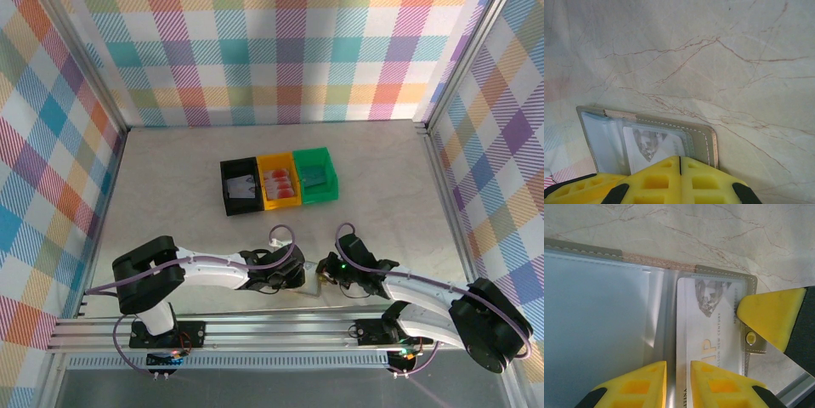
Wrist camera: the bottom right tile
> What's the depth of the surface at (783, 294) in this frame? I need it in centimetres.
8.9
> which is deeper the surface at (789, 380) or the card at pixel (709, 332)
surface at (789, 380)
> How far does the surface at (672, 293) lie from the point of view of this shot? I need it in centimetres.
9.2
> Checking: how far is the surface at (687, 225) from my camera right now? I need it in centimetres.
9.6
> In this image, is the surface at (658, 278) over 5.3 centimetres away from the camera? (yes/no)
Yes.
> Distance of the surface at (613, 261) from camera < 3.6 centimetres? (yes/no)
No.
